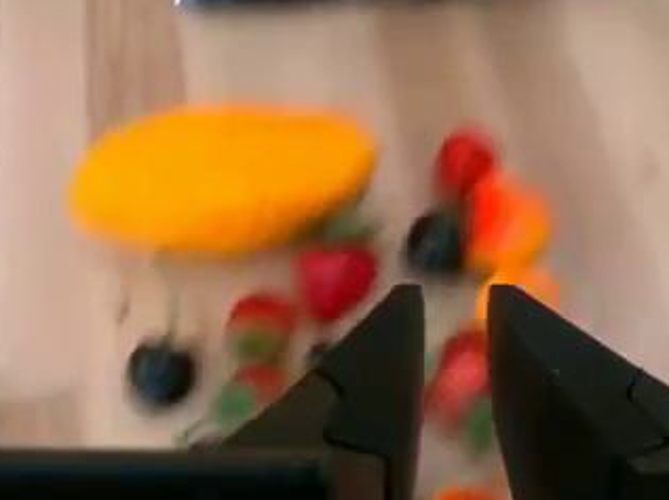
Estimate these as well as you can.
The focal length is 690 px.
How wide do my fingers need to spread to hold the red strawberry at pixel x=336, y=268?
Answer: ~27 mm
